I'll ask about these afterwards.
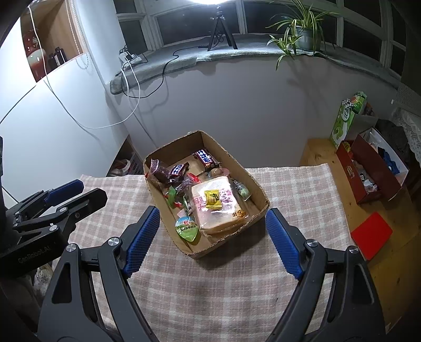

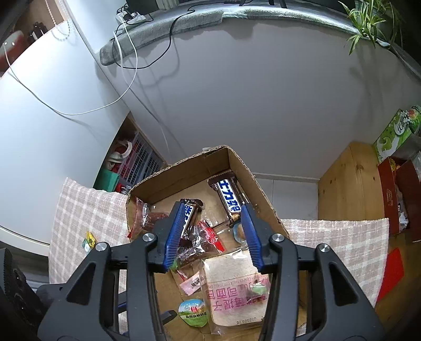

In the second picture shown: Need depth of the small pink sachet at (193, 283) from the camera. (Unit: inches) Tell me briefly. Looks like 7.1 inches.
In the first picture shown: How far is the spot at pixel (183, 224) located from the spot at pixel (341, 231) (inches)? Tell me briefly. Somewhere around 12.9 inches.
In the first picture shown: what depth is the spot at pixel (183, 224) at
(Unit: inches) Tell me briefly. 11.3 inches.
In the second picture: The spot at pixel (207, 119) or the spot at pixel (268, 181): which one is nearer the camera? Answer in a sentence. The spot at pixel (207, 119) is closer.
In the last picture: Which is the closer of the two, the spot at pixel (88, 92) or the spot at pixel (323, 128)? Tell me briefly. The spot at pixel (88, 92), it seems.
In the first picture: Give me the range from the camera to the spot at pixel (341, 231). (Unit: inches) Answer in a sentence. It's roughly 9.2 inches from the lens.
